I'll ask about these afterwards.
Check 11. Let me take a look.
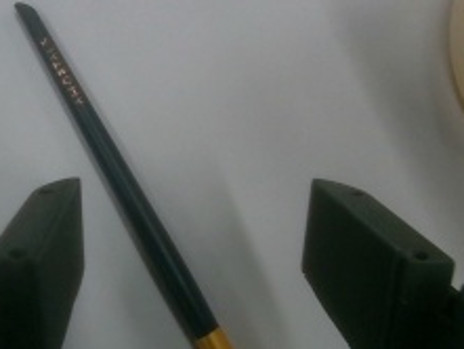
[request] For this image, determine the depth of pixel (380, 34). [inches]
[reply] Approximately 6.3 in
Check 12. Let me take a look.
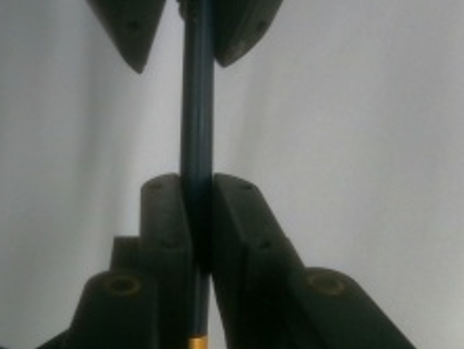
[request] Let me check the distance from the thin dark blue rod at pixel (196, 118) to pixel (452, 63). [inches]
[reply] Approximately 5.8 in
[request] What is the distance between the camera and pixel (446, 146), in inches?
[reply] Approximately 7.9 in
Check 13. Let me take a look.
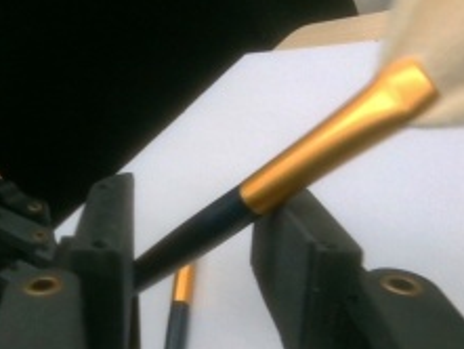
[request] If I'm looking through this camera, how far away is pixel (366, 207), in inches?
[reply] Approximately 11.8 in
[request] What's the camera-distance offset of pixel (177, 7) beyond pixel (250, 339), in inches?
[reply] Approximately 32.0 in
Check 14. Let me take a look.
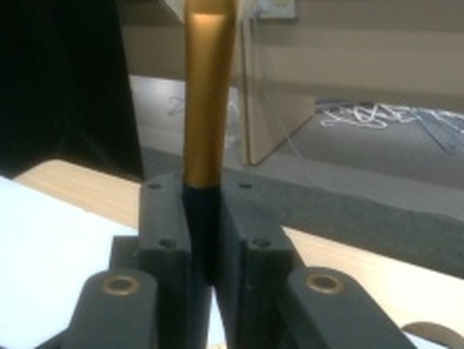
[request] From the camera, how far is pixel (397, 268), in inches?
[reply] Approximately 16.7 in
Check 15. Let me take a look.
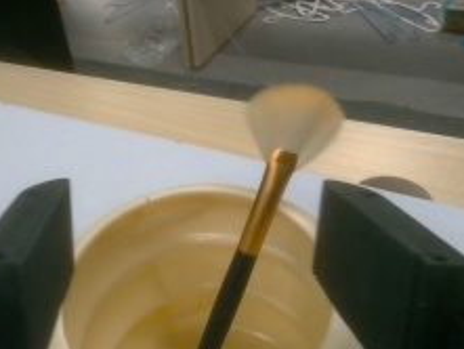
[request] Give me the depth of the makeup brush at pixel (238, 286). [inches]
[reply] Approximately 6.0 in
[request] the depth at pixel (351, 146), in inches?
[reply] Approximately 14.3 in
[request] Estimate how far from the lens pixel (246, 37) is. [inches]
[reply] Approximately 72.4 in
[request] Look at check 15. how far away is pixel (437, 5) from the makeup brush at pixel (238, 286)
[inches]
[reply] Approximately 81.1 in
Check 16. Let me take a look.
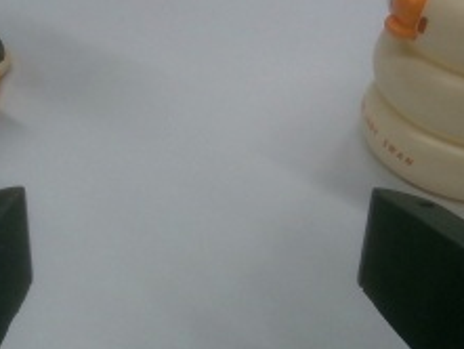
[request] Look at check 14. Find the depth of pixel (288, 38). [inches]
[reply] Approximately 57.0 in
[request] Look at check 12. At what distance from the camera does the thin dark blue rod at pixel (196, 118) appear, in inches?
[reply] Approximately 3.5 in
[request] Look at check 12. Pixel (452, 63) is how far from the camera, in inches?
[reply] Approximately 7.9 in
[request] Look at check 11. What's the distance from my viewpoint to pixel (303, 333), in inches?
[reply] Approximately 5.2 in
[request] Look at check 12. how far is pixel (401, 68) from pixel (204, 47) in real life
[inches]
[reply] Approximately 5.1 in
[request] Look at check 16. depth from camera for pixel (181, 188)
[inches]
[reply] Approximately 9.6 in
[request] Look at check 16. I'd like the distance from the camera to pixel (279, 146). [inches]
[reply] Approximately 10.5 in
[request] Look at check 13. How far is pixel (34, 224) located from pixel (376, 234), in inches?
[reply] Approximately 7.7 in
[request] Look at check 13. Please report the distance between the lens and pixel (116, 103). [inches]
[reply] Approximately 41.1 in
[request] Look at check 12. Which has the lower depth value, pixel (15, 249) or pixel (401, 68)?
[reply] Pixel (15, 249)
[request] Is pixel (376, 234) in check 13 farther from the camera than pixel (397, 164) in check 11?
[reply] Yes
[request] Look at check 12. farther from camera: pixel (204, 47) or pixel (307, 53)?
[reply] Pixel (307, 53)
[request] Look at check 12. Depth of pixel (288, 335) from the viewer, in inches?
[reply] Approximately 2.7 in
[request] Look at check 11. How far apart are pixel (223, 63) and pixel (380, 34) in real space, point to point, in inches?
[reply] Approximately 2.2 in
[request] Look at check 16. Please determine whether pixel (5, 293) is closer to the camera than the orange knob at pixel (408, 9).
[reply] Yes
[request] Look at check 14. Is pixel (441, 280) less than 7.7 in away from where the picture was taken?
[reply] No
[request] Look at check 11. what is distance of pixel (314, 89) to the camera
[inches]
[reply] Approximately 5.9 in
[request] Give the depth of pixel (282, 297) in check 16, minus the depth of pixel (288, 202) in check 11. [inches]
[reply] 2.4 in
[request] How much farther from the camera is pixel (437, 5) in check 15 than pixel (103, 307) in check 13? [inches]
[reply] 73.2 in
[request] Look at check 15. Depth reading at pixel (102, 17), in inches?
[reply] Approximately 82.0 in
